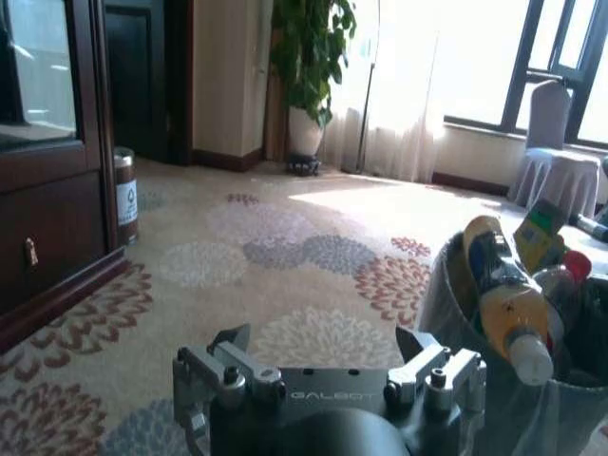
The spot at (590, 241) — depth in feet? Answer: Roughly 7.4 feet.
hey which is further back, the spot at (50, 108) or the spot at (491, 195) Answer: The spot at (491, 195).
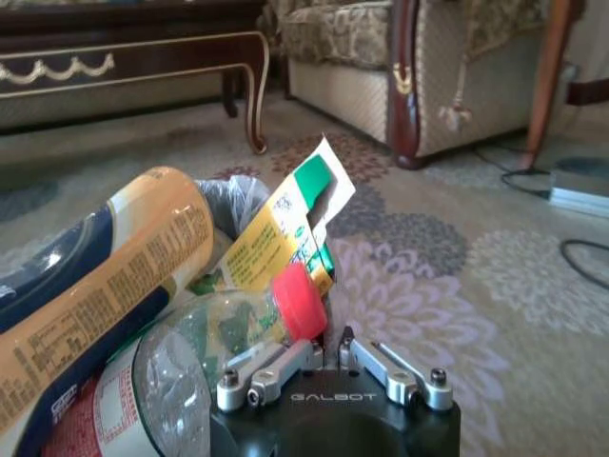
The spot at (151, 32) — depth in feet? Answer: Roughly 3.9 feet.
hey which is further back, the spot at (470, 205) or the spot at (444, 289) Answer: The spot at (470, 205).
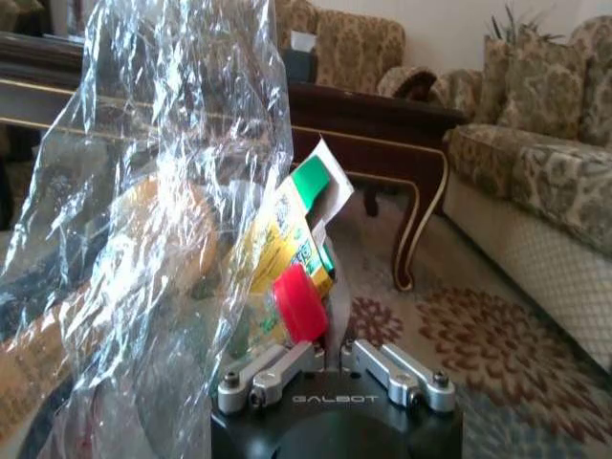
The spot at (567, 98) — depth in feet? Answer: Roughly 5.3 feet.
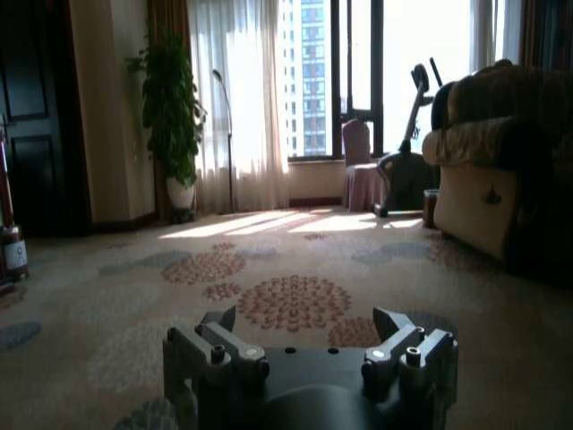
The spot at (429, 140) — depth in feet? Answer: Roughly 7.6 feet.
